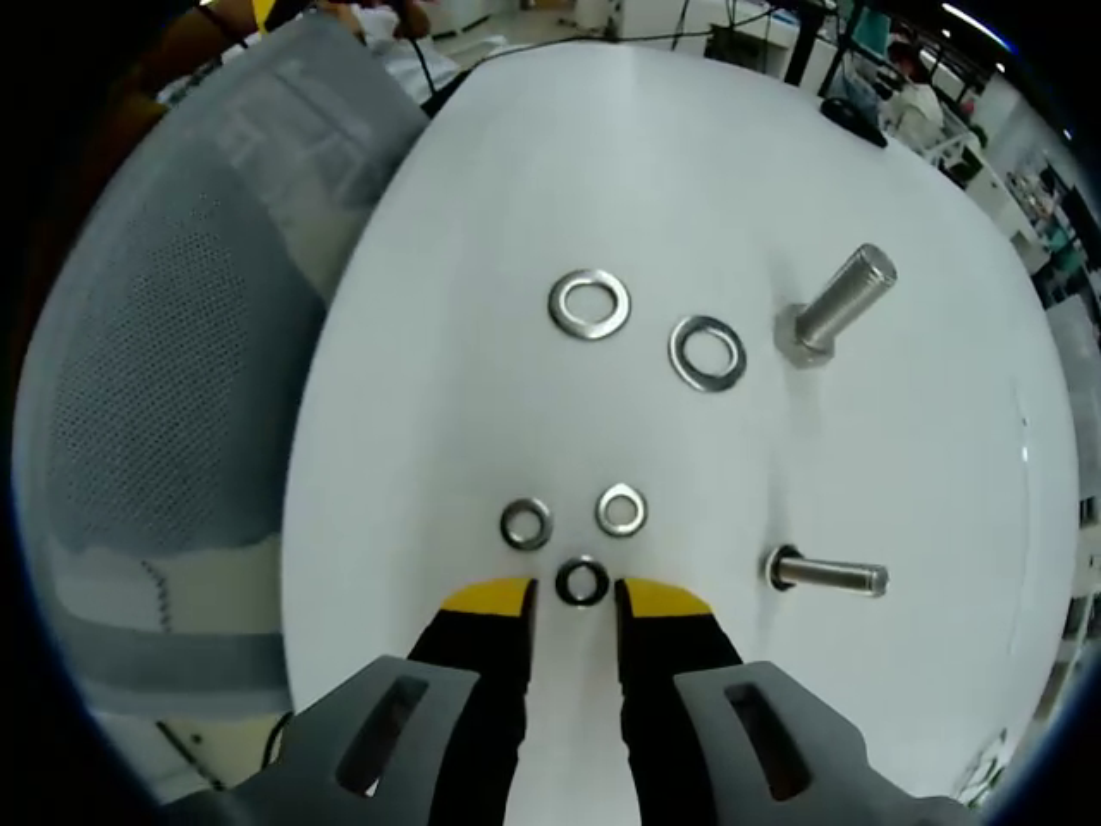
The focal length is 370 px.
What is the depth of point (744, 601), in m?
0.117
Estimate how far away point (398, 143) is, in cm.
20.0
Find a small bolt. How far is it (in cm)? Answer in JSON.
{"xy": [831, 575], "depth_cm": 8.3}
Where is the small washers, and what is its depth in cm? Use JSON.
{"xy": [621, 508], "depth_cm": 13.0}
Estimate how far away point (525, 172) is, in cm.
18.3
